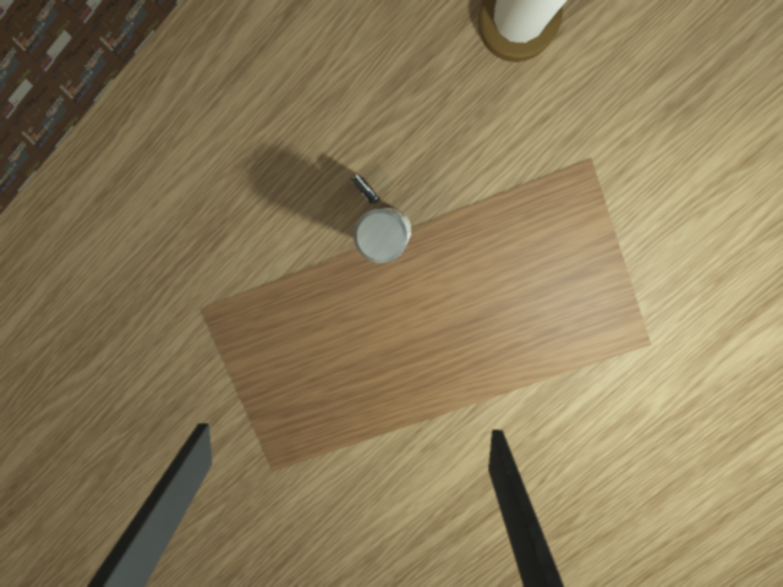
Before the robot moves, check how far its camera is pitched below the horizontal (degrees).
Approx. 79 degrees
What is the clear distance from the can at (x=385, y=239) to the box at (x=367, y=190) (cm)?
Approx. 1.0 centimetres
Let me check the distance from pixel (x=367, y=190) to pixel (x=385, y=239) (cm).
Approx. 10.0 centimetres
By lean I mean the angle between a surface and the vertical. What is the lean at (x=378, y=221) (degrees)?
Approx. 90 degrees
